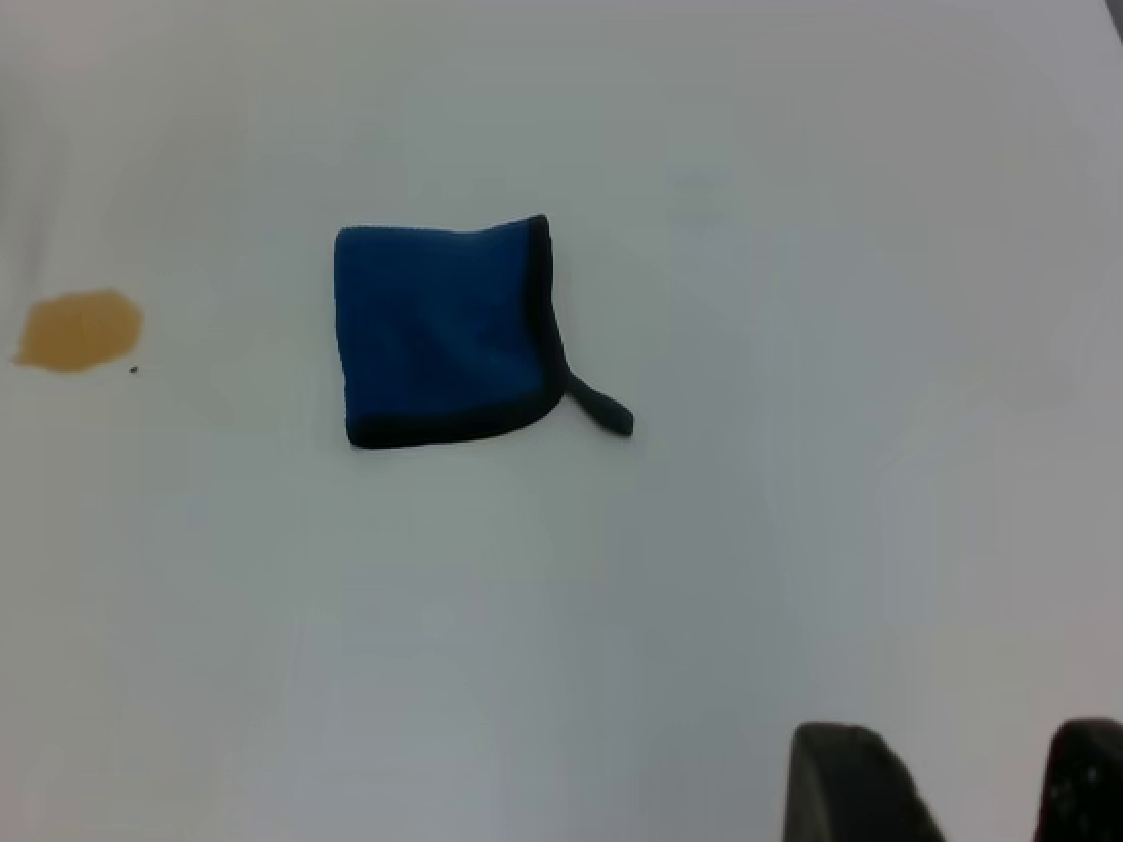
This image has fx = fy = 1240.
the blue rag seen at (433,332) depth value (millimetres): 583
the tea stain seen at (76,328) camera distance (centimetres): 61.0
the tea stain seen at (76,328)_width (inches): 2.3
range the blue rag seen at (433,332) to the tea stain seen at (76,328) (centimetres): 17.6
